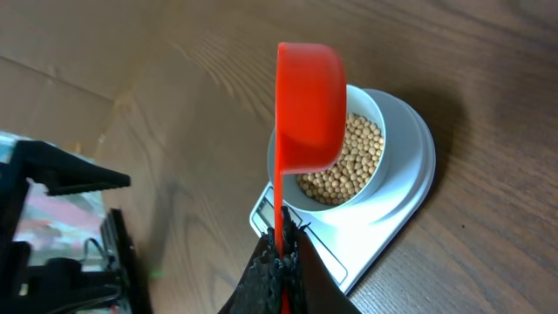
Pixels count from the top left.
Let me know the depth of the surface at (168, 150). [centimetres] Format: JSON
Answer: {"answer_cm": 59.4}
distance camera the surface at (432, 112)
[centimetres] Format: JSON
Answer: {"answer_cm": 27.8}
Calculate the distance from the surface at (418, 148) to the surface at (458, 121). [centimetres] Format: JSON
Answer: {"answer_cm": 5.8}
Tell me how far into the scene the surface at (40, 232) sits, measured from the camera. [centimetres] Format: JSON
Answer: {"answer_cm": 96.0}
